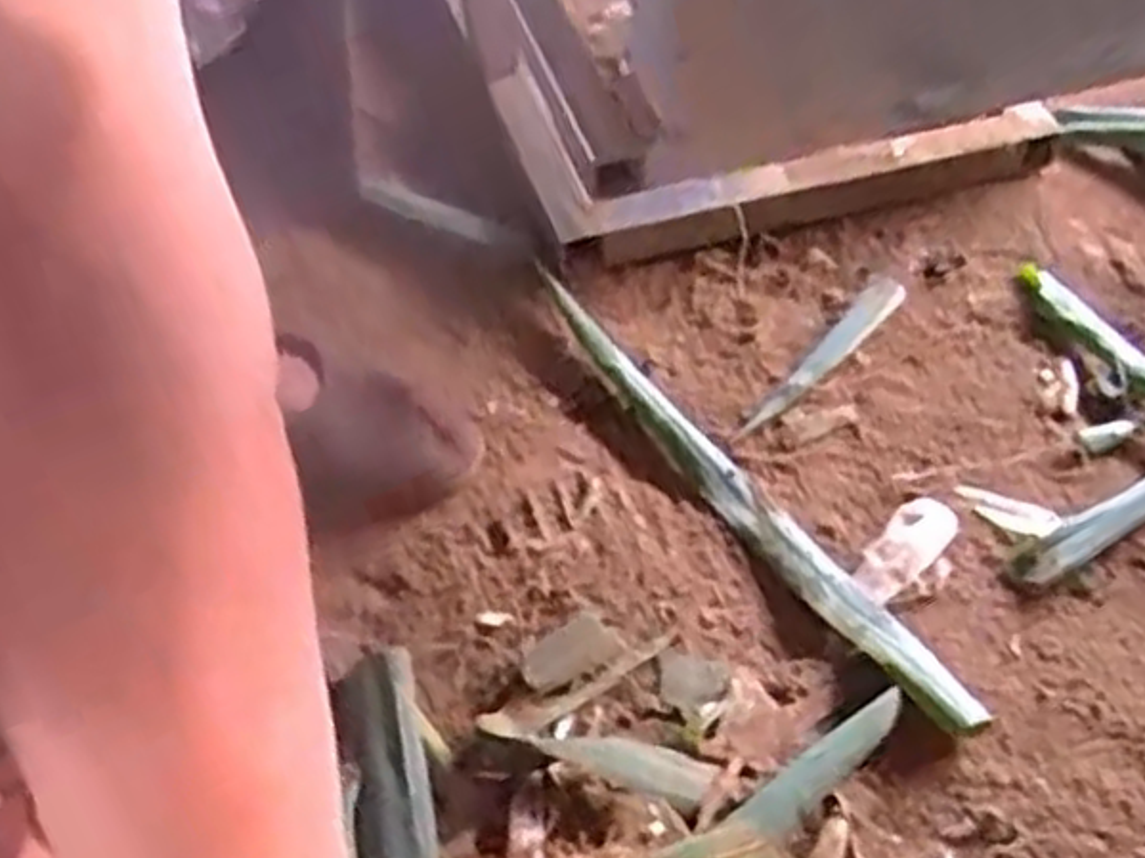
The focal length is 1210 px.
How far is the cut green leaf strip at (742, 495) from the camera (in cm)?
56.7
